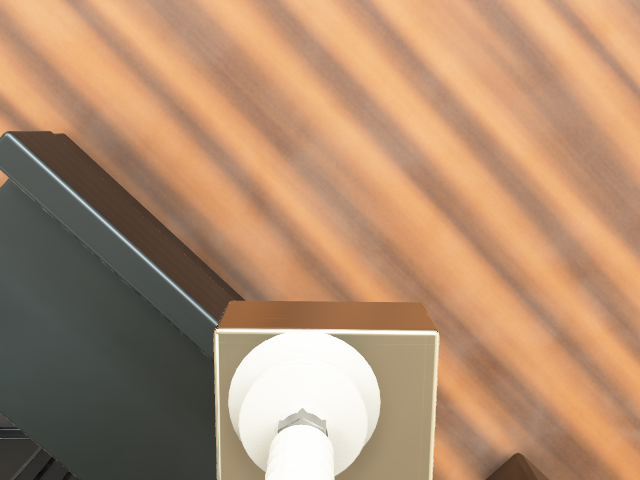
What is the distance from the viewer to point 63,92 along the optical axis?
330 millimetres

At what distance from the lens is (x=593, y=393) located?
1.177 feet

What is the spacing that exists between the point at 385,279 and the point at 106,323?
155 millimetres

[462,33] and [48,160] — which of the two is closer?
[48,160]

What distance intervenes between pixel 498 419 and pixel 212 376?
0.556 feet

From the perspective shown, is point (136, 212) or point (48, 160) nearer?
point (48, 160)

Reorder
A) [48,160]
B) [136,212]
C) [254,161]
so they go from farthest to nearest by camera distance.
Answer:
[254,161] > [136,212] > [48,160]

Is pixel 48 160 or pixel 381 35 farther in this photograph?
pixel 381 35

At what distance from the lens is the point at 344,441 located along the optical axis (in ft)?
0.55

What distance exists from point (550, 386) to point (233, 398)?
0.24 m

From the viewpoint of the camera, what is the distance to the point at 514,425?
0.36 metres

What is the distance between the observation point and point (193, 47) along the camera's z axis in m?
0.33

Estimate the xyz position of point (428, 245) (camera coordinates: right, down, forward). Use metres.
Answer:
(0.061, 0.003, 0.344)

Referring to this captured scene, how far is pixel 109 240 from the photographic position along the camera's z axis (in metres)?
0.28

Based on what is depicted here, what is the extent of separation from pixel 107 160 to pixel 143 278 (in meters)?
0.09

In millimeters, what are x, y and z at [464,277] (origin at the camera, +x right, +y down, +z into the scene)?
(82, 21, 347)

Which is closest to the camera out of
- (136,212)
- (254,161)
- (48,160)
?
(48,160)

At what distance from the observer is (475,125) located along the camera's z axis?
331 mm

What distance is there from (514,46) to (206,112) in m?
0.17

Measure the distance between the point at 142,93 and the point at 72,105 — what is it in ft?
0.13

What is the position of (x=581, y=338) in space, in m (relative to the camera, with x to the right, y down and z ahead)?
(0.151, 0.057, 0.353)

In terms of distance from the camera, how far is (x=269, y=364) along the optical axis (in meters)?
0.17

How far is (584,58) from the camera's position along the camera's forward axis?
325 mm
